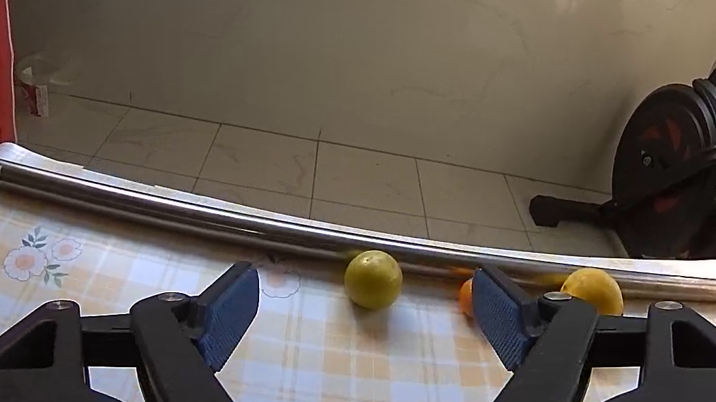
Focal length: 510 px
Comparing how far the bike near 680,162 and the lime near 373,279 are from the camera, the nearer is the lime.
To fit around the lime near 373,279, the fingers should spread 44 millimetres.
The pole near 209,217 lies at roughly 398 millimetres from the camera.
